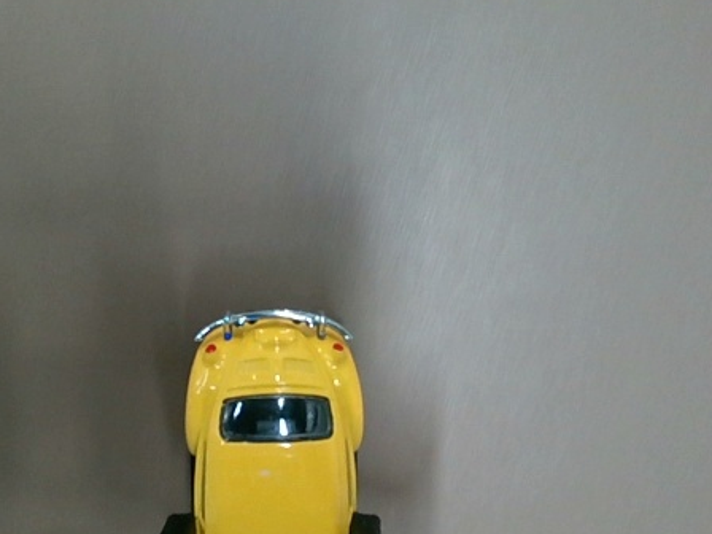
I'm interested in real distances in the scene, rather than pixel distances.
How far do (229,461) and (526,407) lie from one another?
8.6cm

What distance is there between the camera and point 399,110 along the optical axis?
0.169 metres

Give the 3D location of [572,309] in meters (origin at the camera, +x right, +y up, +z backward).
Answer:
(0.060, -0.012, -0.175)

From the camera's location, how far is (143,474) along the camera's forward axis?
0.166m

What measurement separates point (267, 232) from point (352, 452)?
2.44 inches

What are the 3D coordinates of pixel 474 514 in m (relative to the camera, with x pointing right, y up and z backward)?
(0.034, -0.071, -0.175)

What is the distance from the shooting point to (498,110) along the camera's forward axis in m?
0.171

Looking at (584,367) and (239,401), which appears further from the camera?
(584,367)

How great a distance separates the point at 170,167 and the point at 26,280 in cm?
5.0

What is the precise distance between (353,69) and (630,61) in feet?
0.242

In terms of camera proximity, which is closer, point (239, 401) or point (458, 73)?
point (239, 401)

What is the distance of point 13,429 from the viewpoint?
6.40 inches

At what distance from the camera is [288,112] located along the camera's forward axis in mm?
166

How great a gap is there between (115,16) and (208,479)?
0.120 meters

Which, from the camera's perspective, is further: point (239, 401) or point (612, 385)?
point (612, 385)

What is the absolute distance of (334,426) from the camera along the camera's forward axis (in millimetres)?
143

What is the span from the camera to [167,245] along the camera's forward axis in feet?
0.539

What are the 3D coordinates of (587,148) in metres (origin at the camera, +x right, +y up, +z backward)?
(0.062, 0.032, -0.174)

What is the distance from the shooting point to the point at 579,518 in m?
0.178

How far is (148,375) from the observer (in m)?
0.165

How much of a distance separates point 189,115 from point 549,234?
102 millimetres
